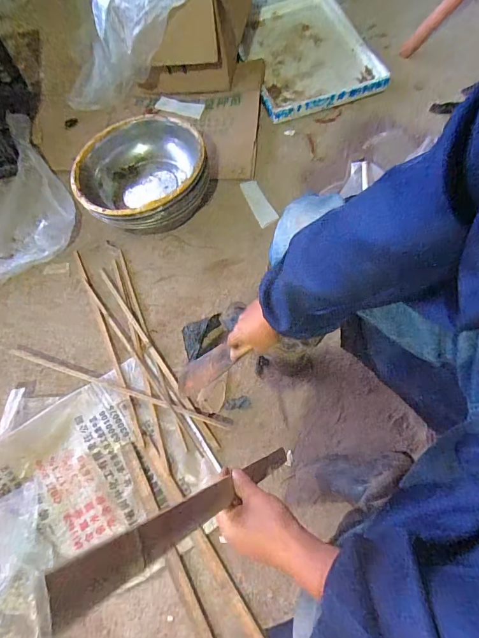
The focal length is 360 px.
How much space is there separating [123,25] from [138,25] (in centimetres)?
4.5

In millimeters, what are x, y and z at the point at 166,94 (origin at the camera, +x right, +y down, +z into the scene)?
(-264, -812, 1321)

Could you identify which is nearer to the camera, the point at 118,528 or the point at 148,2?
the point at 118,528

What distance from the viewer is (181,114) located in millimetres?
1343

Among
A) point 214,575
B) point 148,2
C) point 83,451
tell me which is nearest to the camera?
point 214,575

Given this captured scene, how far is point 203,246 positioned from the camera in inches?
43.24

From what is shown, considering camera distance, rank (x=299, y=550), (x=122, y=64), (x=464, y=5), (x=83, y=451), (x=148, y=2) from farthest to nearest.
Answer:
(x=464, y=5) → (x=122, y=64) → (x=148, y=2) → (x=83, y=451) → (x=299, y=550)

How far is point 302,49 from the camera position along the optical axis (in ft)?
4.670

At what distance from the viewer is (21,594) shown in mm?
743

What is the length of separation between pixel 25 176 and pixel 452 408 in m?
1.333

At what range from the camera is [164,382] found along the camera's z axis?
913mm

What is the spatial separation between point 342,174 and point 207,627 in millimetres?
1273

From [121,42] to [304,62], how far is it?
2.241 feet

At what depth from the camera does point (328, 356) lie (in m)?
0.940

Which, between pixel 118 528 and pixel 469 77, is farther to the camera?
pixel 469 77

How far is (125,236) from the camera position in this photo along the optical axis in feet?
3.613

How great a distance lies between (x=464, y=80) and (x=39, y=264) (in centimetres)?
171.7

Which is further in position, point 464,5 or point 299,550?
point 464,5

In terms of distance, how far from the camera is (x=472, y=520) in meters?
0.357

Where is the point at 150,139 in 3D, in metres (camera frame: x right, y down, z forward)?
(-0.272, -0.546, 1.110)

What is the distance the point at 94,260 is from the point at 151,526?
3.035ft

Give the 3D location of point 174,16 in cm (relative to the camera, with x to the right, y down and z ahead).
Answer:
(-18.4, -85.6, 103.1)

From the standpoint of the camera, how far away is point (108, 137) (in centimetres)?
109.2
